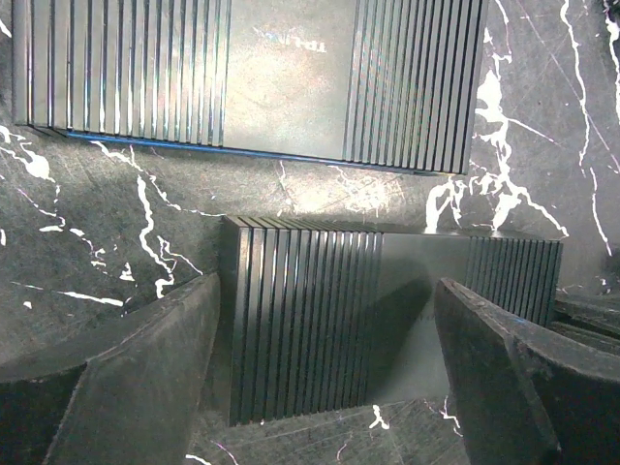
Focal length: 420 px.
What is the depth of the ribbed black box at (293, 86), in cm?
12.6
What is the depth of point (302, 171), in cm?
15.8
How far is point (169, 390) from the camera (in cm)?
10.3
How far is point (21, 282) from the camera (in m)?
0.128
